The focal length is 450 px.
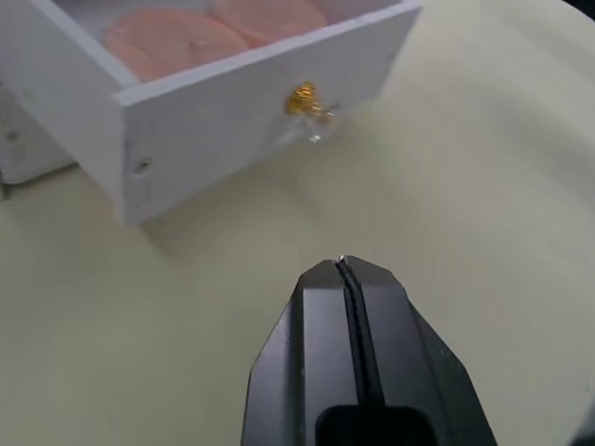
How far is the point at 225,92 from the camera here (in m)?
0.14

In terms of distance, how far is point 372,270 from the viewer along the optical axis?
83mm

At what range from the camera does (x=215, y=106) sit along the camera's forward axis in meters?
0.14

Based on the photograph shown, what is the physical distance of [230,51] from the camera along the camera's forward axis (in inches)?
6.68

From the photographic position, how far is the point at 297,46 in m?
0.15

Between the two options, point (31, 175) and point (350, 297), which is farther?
point (31, 175)

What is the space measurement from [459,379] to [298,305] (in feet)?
0.09

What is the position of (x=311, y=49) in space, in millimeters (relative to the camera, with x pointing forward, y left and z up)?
(156, -5, 59)

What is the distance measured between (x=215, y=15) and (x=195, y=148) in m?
0.08

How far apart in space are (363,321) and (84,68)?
0.331 ft

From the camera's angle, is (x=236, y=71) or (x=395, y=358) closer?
(x=395, y=358)

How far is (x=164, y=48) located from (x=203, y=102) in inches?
1.78

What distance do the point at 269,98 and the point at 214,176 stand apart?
0.112ft

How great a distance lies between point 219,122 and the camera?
0.473ft

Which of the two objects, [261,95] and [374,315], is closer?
[374,315]

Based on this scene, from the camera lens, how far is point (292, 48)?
14.8 centimetres

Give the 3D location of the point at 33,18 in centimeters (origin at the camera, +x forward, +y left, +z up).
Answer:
(12.8, 7.5, 5.8)

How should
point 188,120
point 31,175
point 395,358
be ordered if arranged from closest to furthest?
point 395,358
point 188,120
point 31,175

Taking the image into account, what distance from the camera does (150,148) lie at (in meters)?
0.13

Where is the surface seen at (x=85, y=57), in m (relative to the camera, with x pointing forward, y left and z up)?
(0.118, 0.055, 0.043)

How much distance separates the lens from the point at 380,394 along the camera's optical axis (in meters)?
0.06

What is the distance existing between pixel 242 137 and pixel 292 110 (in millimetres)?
23

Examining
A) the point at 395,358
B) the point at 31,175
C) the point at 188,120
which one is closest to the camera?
the point at 395,358
